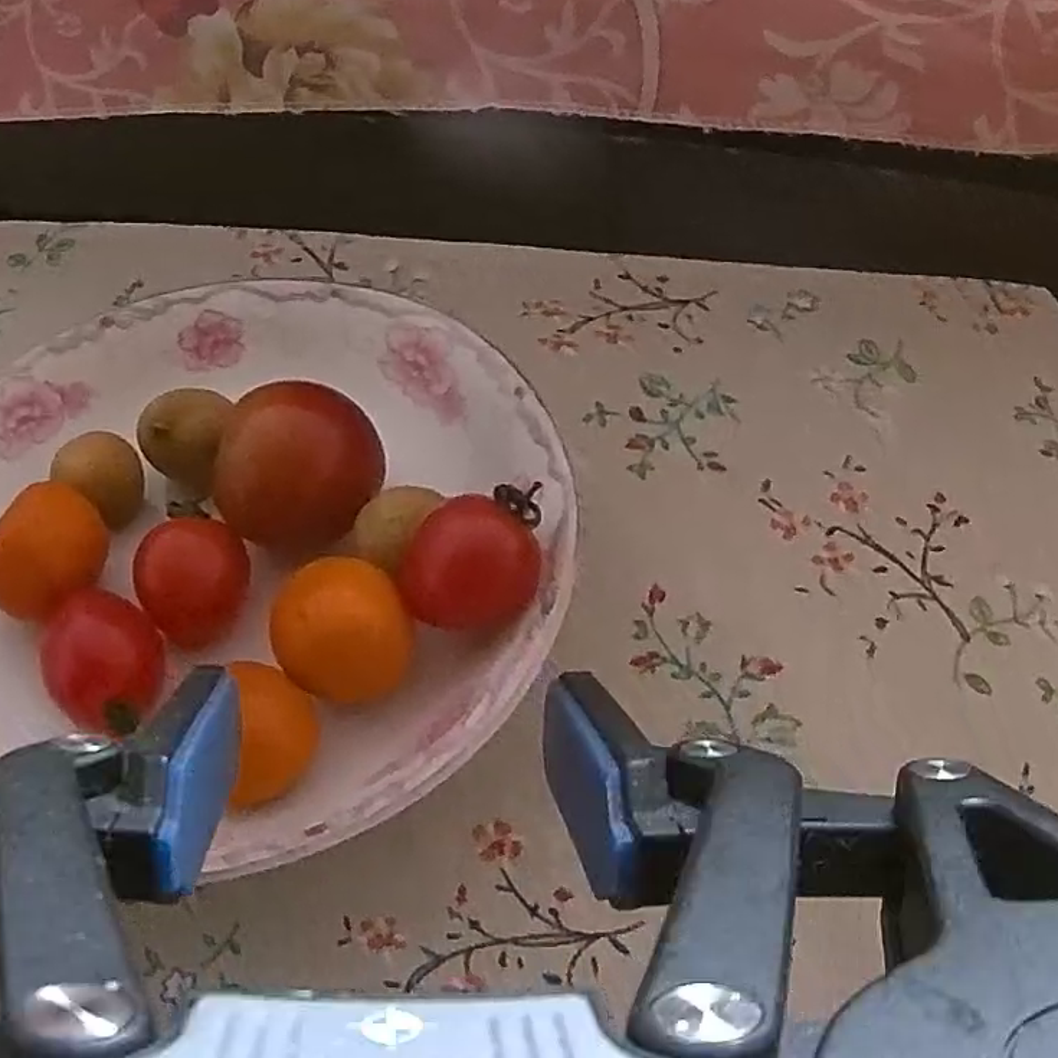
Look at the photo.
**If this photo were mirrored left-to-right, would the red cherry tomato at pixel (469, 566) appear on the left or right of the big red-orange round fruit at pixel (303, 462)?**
Left.

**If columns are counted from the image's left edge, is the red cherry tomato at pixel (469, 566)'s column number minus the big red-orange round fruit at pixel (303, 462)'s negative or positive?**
Positive.

